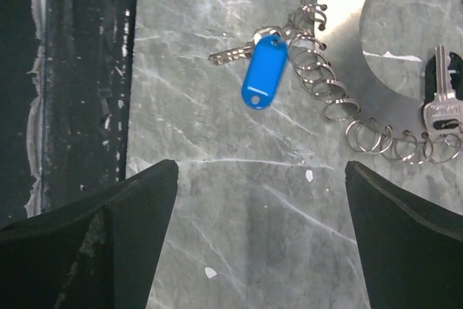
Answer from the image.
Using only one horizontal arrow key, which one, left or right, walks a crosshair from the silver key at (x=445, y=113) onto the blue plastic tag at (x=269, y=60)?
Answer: left
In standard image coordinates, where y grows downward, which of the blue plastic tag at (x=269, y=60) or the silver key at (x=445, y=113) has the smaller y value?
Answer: the blue plastic tag
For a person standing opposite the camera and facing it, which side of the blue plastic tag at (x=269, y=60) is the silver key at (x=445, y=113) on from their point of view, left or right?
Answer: left
